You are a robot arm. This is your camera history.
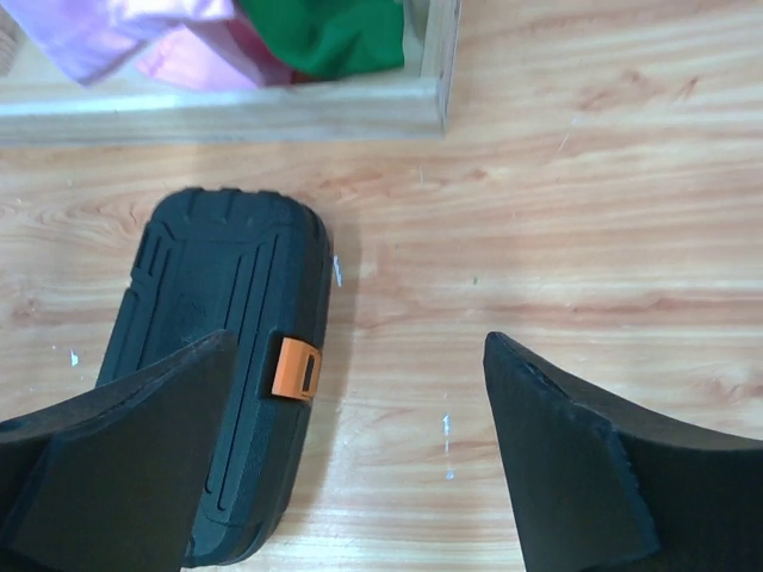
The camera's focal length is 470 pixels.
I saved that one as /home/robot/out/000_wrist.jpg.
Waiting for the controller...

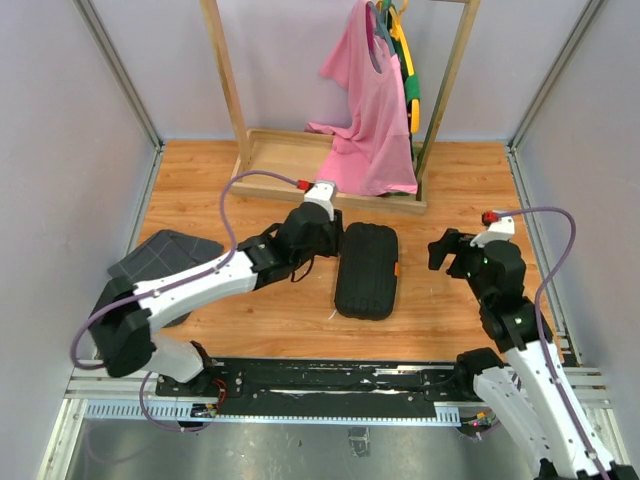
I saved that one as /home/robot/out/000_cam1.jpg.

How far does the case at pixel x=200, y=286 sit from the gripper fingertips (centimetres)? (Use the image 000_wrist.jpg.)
approx. 20.3 centimeters
